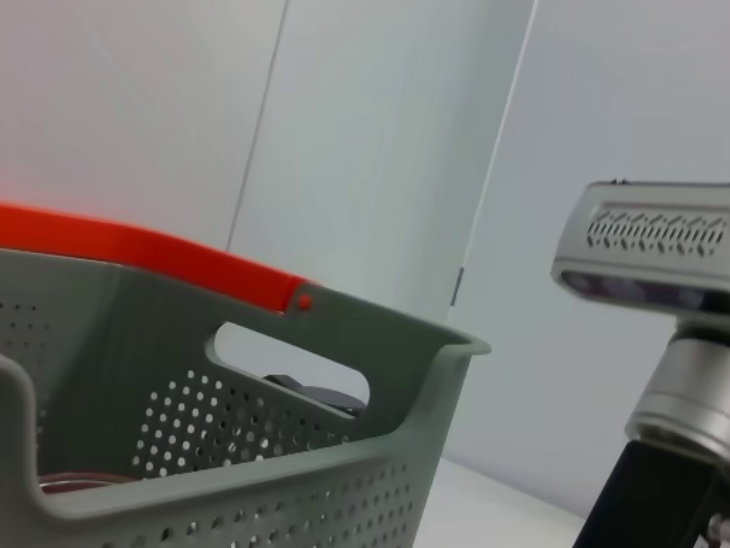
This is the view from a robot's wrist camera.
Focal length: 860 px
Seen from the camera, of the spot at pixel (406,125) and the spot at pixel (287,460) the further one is the spot at pixel (406,125).
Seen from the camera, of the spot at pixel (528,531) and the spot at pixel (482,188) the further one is the spot at pixel (482,188).
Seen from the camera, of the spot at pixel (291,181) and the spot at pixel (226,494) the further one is the spot at pixel (291,181).
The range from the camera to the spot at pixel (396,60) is 726 millimeters.
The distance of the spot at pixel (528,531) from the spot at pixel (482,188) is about 359 millimeters.
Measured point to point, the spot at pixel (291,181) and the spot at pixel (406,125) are 157 millimeters apart.
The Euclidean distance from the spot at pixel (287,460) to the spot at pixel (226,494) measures 31 millimeters.
